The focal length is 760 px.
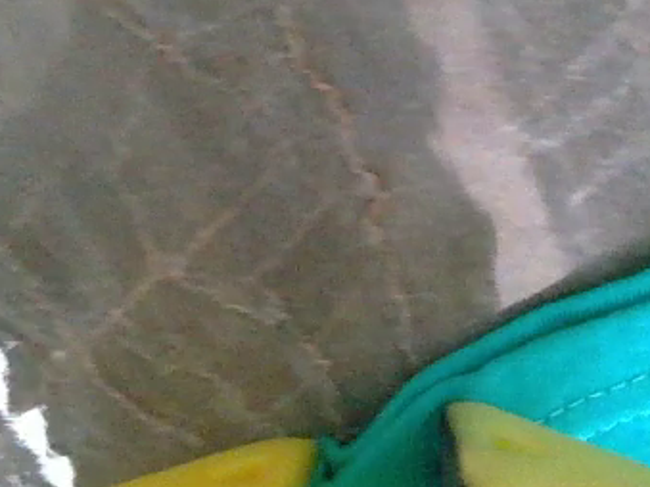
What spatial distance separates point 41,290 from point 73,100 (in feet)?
0.069

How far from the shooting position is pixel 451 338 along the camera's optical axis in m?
0.092

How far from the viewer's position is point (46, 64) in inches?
2.85

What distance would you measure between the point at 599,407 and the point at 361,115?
4.8 centimetres

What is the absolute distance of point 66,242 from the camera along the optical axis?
8.0 cm

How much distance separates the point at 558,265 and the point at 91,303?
54mm

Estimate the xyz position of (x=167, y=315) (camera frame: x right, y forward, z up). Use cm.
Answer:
(-1.7, 8.5, -0.8)

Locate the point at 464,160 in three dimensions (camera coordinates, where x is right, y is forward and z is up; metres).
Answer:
(0.016, 0.083, 0.009)

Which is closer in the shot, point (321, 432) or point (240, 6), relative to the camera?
point (240, 6)

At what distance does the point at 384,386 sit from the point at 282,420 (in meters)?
0.013

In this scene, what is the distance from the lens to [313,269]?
0.280 feet

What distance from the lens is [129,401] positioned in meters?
0.088

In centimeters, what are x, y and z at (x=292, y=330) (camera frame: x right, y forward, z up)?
(-0.4, 8.8, -1.0)

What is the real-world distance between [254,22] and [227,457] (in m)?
0.046

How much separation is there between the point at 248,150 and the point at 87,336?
27 millimetres

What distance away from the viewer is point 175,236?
0.081 meters

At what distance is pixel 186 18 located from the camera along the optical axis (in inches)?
2.85

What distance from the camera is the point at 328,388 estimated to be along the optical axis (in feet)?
0.301

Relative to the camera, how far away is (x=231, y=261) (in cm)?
8.3
